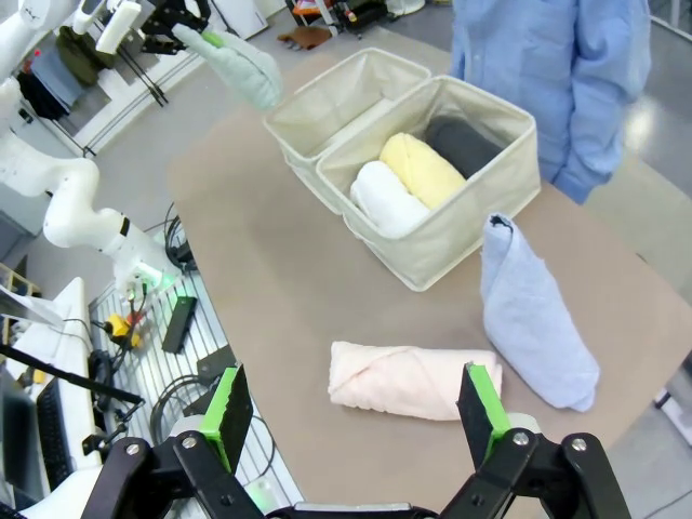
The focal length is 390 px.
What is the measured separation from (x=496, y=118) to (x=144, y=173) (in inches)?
122.09

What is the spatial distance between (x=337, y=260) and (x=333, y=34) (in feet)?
9.826

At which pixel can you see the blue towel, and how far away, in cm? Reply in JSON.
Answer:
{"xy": [534, 314], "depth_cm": 39.0}

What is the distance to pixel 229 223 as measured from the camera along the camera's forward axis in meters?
0.816

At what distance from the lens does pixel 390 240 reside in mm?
479

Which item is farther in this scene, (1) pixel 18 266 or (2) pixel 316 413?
(1) pixel 18 266

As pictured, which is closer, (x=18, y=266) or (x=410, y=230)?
(x=410, y=230)

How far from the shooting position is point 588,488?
2.73 inches

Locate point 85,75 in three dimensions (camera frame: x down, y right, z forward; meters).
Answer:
(-1.982, -2.698, 3.053)

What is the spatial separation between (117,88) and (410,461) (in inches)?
176.56

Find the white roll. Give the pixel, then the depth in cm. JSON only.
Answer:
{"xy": [387, 200], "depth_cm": 58.3}

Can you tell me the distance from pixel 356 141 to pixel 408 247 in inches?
8.64

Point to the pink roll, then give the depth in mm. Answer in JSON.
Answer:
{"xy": [410, 378], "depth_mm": 444}

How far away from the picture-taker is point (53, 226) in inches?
27.59

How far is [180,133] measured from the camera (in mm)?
3005

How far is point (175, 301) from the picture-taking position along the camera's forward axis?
0.970m

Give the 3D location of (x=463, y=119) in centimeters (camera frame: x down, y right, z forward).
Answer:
(-25.8, 20.3, 63.2)

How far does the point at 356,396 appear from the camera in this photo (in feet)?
1.559

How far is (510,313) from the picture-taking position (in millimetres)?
411

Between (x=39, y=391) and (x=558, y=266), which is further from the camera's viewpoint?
(x=39, y=391)
